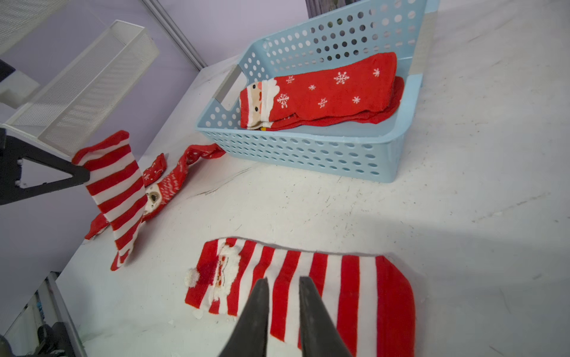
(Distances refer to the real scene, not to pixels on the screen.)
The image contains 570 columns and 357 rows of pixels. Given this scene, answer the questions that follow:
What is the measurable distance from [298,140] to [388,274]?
138mm

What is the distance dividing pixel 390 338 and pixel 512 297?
86 millimetres

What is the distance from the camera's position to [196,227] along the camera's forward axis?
0.324 m

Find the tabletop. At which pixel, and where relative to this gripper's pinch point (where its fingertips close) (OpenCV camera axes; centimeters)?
[462,201], offset (16.1, -2.8, 8.2)

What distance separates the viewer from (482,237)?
0.160 metres

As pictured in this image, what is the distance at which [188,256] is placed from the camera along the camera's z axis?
0.301m

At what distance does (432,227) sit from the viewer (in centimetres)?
17.8

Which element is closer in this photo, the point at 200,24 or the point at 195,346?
the point at 195,346

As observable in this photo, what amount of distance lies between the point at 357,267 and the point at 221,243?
179mm

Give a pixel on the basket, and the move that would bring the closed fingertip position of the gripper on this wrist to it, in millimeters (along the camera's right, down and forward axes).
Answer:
[293,150], offset (13, -76, 140)

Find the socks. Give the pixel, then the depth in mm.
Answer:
(355, 287), 176 mm

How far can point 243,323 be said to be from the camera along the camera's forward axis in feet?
0.220

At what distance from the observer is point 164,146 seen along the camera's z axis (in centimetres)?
55.4

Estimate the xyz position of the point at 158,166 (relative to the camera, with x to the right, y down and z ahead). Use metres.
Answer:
(-0.295, -0.018, 0.481)

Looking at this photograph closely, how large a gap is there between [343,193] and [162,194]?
360 millimetres

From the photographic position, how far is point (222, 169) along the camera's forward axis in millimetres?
370

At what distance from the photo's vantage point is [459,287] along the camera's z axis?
15.2 cm

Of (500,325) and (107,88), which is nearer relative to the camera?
(500,325)

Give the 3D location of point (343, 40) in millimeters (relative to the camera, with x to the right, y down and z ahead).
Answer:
(96, -191, 306)

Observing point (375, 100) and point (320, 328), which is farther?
point (375, 100)
